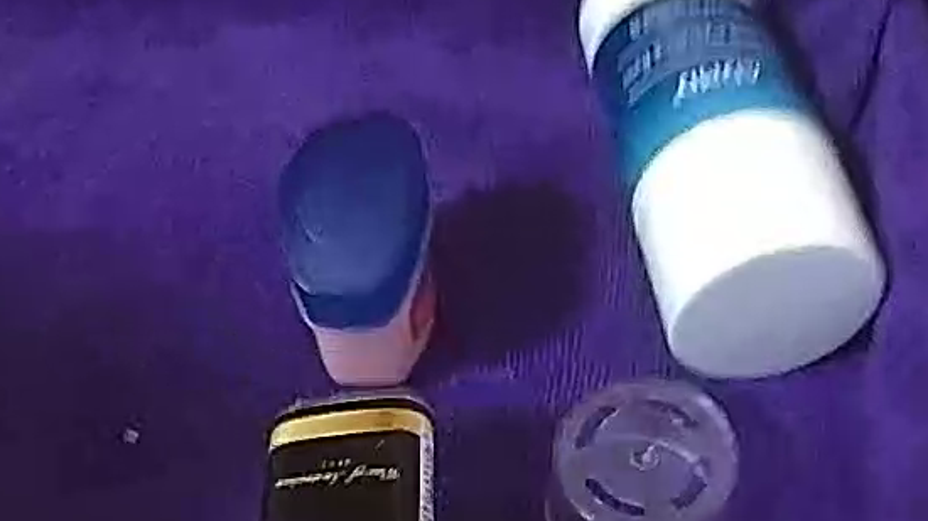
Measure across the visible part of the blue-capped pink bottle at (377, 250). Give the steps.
Physical size ≈ 2.1 cm
Opposite edges: (286, 256), (429, 248)
Size in the image = √((429 - 286)² + (256 - 248)²) = 143 px
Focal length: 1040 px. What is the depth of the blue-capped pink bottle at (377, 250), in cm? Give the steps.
Depth = focal length × physical size / size in the image = 1040 × 2.1 / 143 = 15.3 cm
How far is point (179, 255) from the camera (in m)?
0.195
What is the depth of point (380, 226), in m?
0.150
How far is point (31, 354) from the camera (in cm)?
18.7
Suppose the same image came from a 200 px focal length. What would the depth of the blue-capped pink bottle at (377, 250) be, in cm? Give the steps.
Depth = focal length × physical size / size in the image = 200 × 2.1 / 143 = 2.9 cm
